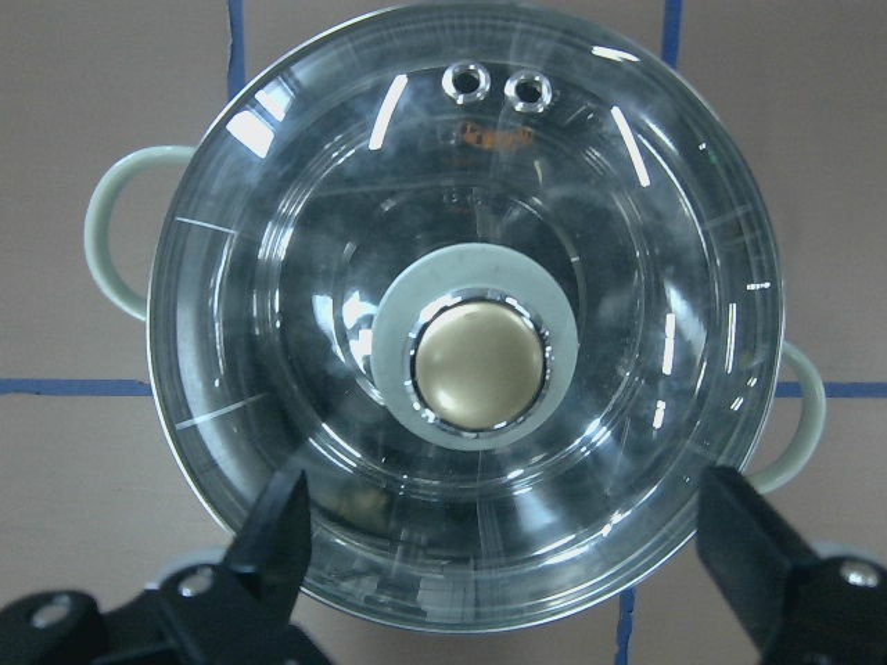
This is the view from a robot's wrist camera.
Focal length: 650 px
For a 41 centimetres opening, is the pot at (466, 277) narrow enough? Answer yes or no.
yes
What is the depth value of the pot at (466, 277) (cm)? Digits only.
20.2
